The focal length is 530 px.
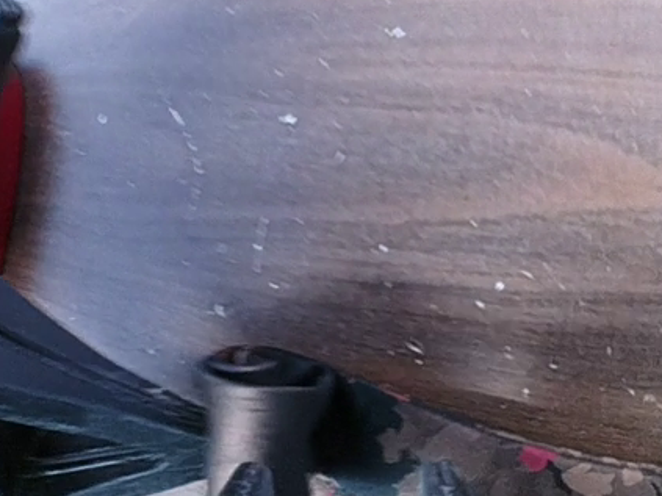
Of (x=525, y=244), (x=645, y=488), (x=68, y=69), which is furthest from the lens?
(x=68, y=69)

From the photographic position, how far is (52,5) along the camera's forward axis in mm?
326

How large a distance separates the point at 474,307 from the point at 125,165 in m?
0.168

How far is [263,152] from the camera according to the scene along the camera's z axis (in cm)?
18.3

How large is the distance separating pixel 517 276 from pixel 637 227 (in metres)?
0.033

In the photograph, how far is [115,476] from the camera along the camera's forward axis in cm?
12.5

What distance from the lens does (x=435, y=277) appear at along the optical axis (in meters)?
0.142

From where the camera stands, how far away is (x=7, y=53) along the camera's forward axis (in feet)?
0.312

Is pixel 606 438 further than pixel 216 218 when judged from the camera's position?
No

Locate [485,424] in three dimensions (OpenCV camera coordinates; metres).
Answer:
(0.039, 0.046, 0.128)

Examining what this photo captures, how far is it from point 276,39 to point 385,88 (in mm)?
57

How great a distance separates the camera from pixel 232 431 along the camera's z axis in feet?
0.364

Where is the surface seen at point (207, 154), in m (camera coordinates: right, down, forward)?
(-0.048, -0.036, 0.199)

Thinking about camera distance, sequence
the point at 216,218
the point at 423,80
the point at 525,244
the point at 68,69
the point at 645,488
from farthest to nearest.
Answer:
the point at 68,69 > the point at 216,218 > the point at 423,80 > the point at 525,244 > the point at 645,488

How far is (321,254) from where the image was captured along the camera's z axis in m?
0.163

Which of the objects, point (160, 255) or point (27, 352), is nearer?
point (27, 352)

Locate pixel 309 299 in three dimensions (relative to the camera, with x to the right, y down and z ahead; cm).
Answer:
(-0.7, 1.6, 16.3)

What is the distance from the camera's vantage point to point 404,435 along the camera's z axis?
0.135 m

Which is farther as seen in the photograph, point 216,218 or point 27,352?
point 216,218

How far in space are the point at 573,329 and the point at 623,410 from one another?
2.4 cm

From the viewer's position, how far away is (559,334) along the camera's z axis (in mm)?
122

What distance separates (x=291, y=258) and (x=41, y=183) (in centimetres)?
18.7

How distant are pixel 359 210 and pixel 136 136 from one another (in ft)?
0.407
